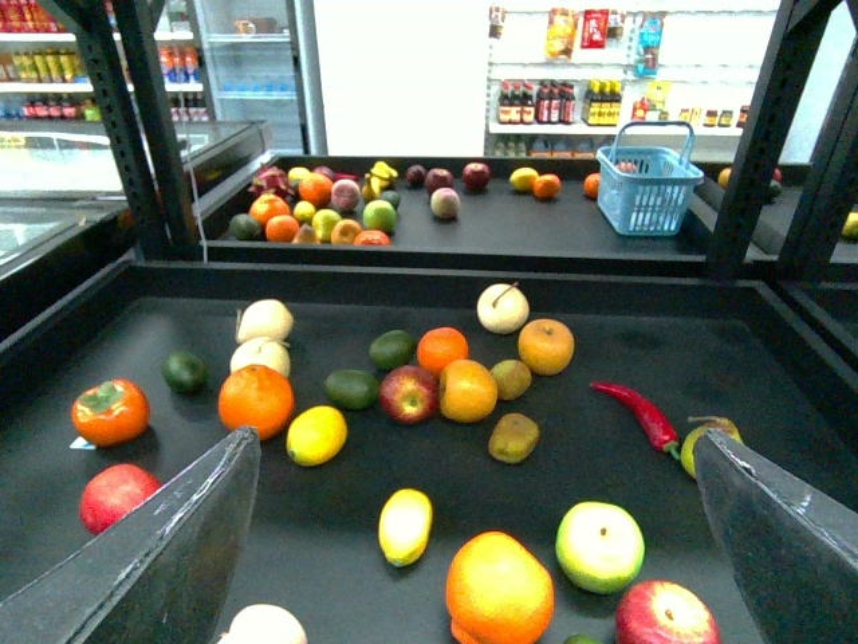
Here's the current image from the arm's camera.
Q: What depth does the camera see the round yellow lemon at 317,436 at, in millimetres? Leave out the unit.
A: 655
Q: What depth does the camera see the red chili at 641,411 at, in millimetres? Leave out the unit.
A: 734
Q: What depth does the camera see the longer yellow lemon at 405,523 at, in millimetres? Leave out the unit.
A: 556
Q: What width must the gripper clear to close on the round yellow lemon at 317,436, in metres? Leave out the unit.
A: 0.078
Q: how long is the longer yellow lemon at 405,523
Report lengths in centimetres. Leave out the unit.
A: 8.1
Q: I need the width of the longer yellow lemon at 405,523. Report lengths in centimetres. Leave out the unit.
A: 5.5
